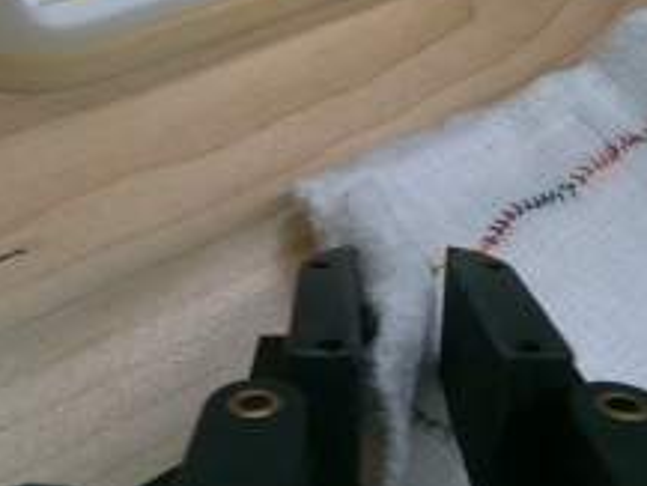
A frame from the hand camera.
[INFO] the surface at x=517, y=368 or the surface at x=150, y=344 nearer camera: the surface at x=517, y=368
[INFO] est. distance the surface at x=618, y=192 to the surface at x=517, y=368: 0.068 m
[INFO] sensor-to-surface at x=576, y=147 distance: 0.130 m
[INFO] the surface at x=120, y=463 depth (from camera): 0.093 m
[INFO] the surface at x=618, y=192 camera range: 0.123 m
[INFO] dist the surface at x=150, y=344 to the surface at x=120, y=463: 0.020 m
